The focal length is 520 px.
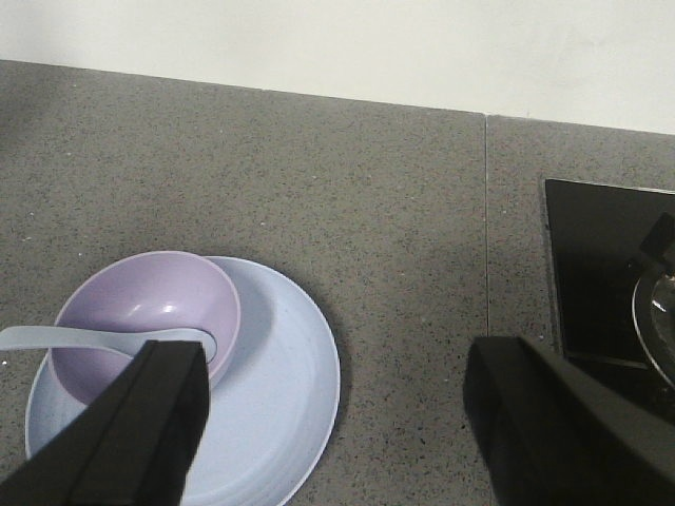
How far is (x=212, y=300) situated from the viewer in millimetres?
421

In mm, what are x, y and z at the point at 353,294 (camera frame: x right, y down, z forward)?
(12, 51, 459)

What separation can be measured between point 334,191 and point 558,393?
18.00 inches

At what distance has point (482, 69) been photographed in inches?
22.84

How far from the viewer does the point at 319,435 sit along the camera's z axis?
36.2 cm

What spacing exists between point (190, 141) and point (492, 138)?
1.113ft

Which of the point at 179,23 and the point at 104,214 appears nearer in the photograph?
the point at 104,214

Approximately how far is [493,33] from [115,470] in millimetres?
566

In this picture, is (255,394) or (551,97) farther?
(551,97)

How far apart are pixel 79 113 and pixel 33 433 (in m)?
0.387

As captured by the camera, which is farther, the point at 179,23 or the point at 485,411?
the point at 179,23

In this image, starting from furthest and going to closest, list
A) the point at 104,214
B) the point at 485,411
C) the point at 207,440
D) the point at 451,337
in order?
1. the point at 104,214
2. the point at 451,337
3. the point at 207,440
4. the point at 485,411

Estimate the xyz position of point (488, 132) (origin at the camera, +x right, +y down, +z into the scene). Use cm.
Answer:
(17.0, -12.0, 60.2)

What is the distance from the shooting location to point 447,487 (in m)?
0.363

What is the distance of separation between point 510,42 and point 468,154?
12.1cm

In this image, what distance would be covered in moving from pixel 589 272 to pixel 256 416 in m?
0.316

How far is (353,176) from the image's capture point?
1.817 feet

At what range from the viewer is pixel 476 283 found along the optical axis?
1.546ft

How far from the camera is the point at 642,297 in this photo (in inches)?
17.83

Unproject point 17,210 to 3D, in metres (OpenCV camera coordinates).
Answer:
(-0.318, -0.027, 0.519)

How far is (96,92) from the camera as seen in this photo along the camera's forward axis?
0.641 m

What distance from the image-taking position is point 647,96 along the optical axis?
574 mm

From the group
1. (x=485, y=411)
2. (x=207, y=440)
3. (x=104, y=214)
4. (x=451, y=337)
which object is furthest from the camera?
(x=104, y=214)
